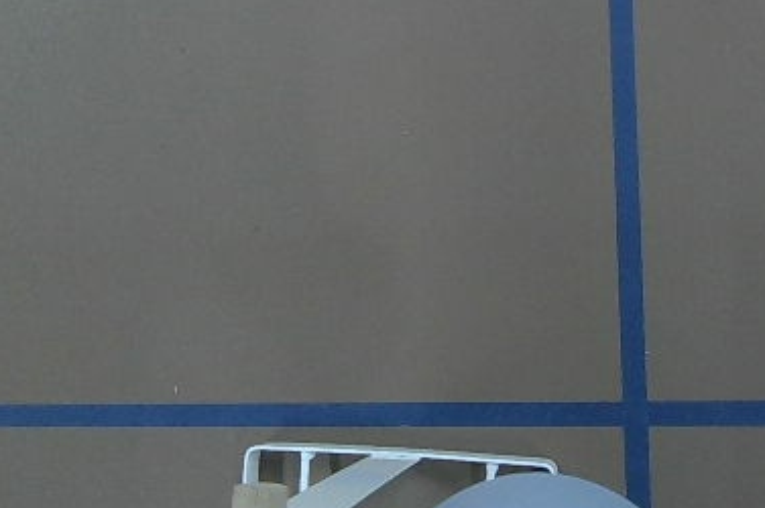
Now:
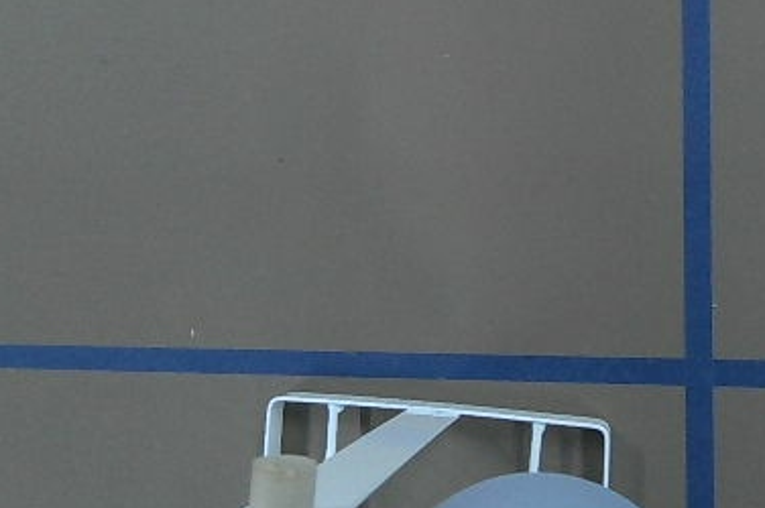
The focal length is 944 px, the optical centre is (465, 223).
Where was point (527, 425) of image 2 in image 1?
[482, 466]
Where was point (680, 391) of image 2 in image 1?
[619, 431]
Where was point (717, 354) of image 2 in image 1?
[650, 397]
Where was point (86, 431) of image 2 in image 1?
[76, 483]
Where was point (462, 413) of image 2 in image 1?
[423, 456]
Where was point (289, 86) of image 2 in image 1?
[264, 162]
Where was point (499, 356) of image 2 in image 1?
[456, 403]
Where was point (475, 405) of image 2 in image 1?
[433, 449]
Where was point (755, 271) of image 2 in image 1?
[683, 321]
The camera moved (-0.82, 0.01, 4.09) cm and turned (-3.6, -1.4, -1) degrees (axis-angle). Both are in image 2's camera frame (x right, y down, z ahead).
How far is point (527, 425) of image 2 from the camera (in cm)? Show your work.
Match in image 1: (482, 466)
Lens distortion: small
With the camera's turn undone = (482, 466) rotated by (3.6, 1.4, 1) degrees = (501, 404)
Disparity in x = 501 - 527 = -26 px
Pixels from centre = 501 - 465 = 36 px
Depth = (focal length * move right - pixels from centre * move ahead) / disparity = (944 * (-0.82) - 36 * 4.09) / (-26) = (-774.08 - 147.24) / (-26) = -921.32 / (-26) = 35.4 cm
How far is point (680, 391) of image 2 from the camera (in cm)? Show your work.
Match in image 1: (619, 431)
Lens distortion: small
With the camera's turn undone = (619, 431) rotated by (3.6, 1.4, 1) degrees = (638, 373)
Disparity in x = 638 - 680 = -42 px
Pixels from centre = 638 - 465 = 173 px
Depth = (focal length * move right - pixels from centre * move ahead) / disparity = (944 * (-0.82) - 173 * 4.09) / (-42) = (-774.08 - 707.57) / (-42) = -1481.65 / (-42) = 35.3 cm
